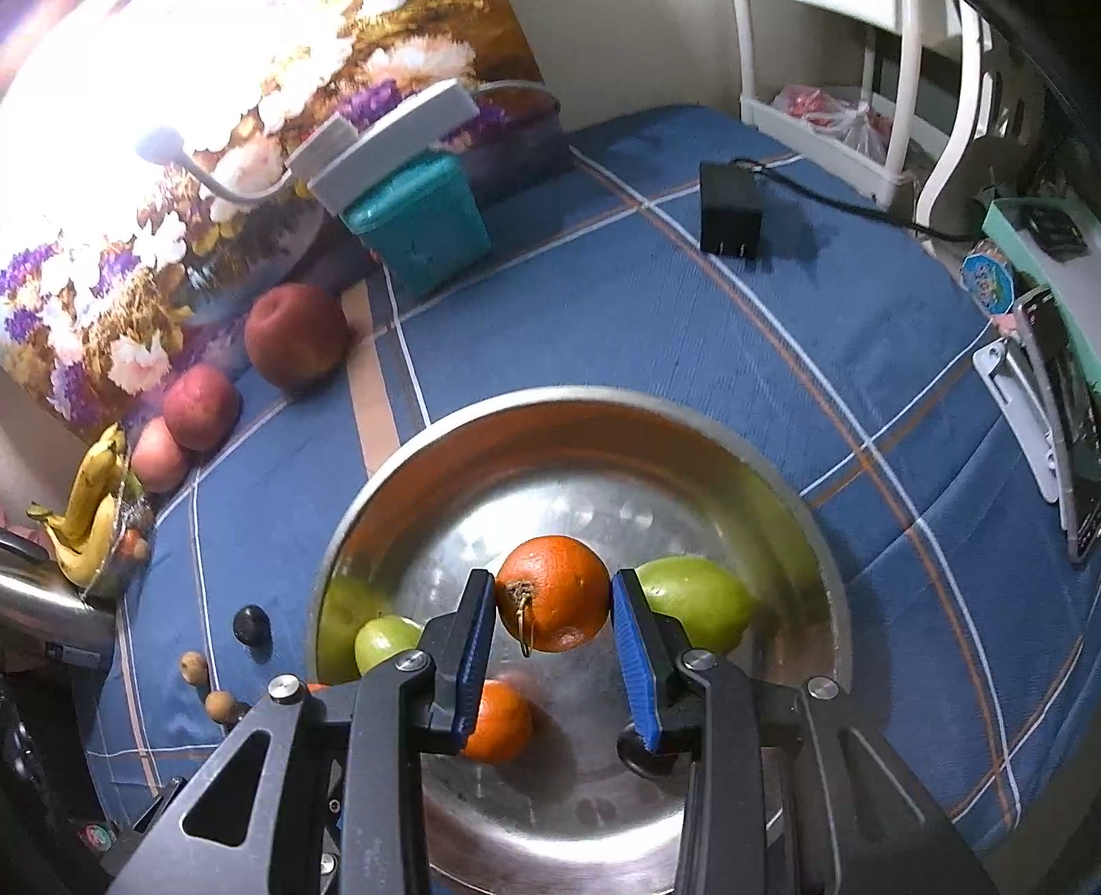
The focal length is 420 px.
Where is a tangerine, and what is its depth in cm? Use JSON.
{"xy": [552, 582], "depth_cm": 11.3}
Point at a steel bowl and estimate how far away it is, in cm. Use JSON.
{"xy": [640, 476], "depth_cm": 18.7}
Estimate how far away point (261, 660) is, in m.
0.209
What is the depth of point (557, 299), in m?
0.244
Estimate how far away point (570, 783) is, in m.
0.151
